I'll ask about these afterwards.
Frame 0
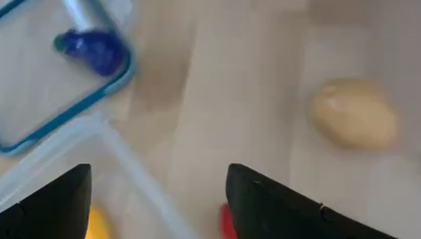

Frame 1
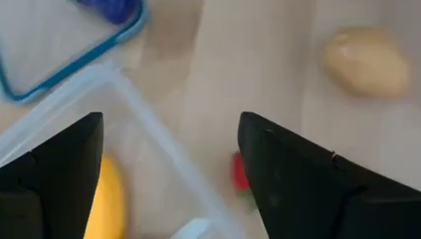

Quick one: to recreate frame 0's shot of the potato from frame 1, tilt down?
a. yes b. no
b
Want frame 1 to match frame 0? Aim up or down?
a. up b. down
a
